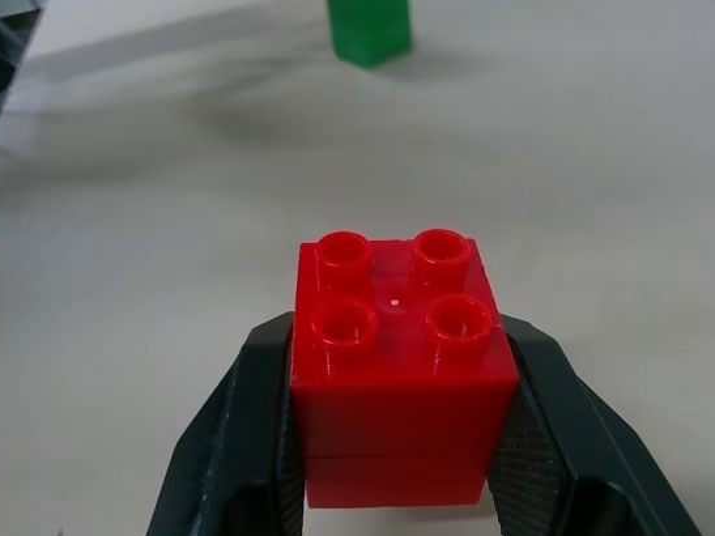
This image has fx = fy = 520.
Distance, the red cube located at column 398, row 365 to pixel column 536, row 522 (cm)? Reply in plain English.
Between the red cube located at column 398, row 365 and pixel column 536, row 522, the distance is 2.6 cm.
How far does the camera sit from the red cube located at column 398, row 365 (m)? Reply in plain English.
Measured from the camera, the red cube located at column 398, row 365 is 0.070 m away.
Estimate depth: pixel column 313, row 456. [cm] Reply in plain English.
The camera is separated from pixel column 313, row 456 by 7.7 cm.
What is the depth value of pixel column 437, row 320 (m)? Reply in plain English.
From the viewpoint of this photo, pixel column 437, row 320 is 0.072 m away.
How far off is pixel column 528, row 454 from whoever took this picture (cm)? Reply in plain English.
The range from the camera to pixel column 528, row 454 is 6.6 cm.
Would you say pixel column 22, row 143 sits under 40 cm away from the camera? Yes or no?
yes
